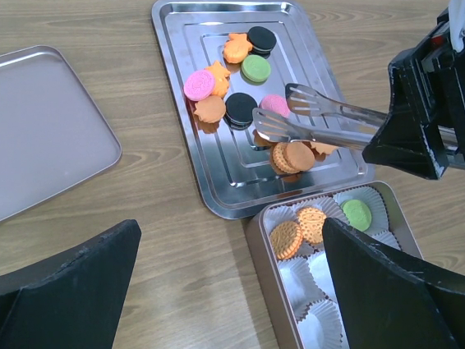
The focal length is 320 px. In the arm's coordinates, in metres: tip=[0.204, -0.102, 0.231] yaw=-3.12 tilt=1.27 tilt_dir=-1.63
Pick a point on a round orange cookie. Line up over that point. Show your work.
Round orange cookie: pixel (286, 237)
Going straight down, the gripper lands at: (182, 278)
Gap right in the picture: about 0.113 m
Gap up in the picture: about 0.045 m
Picture right, in the arm's axes = (cos(yaw), sin(yaw)) = (cos(-3.12), sin(-3.12)) = (-1.000, -0.022)
Picture up, in the arm's axes = (-sin(yaw), cos(yaw)) = (0.022, -1.000)
Move = gap right * picture right + gap up * picture up = 0.113 * (-1.000, -0.022) + 0.045 * (0.022, -1.000) = (-0.112, -0.047) m
Goal = tip + move = (0.204, -0.102) + (-0.112, -0.047) = (0.092, -0.149) m
Length of the move = sqrt((-0.112)^2 + (-0.047)^2) = 0.121 m
Lined up to begin with (within 0.02 m)? 0.121 >= 0.02, so no
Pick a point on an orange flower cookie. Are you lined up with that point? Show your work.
Orange flower cookie: pixel (237, 48)
Going straight down, the gripper lands at: (182, 278)
Gap right in the picture: about 0.060 m
Gap up in the picture: about 0.324 m
Picture right, in the arm's axes = (cos(yaw), sin(yaw)) = (cos(-3.12), sin(-3.12)) = (-1.000, -0.022)
Picture up, in the arm's axes = (-sin(yaw), cos(yaw)) = (0.022, -1.000)
Move = gap right * picture right + gap up * picture up = 0.060 * (-1.000, -0.022) + 0.324 * (0.022, -1.000) = (-0.053, -0.325) m
Goal = tip + move = (0.204, -0.102) + (-0.053, -0.325) = (0.151, -0.427) m
Length of the move = sqrt((-0.053)^2 + (-0.325)^2) = 0.329 m
Lined up (within 0.02 m)? 0.329 >= 0.02, so no
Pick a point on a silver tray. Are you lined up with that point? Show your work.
Silver tray: pixel (239, 182)
Going straight down, the gripper lands at: (182, 278)
Gap right in the picture: about 0.067 m
Gap up in the picture: about 0.121 m
Picture right, in the arm's axes = (cos(yaw), sin(yaw)) = (cos(-3.12), sin(-3.12)) = (-1.000, -0.022)
Picture up, in the arm's axes = (-sin(yaw), cos(yaw)) = (0.022, -1.000)
Move = gap right * picture right + gap up * picture up = 0.067 * (-1.000, -0.022) + 0.121 * (0.022, -1.000) = (-0.064, -0.122) m
Goal = tip + move = (0.204, -0.102) + (-0.064, -0.122) = (0.140, -0.224) m
Length of the move = sqrt((-0.064)^2 + (-0.122)^2) = 0.138 m
Lined up (within 0.02 m)? 0.138 >= 0.02, so no
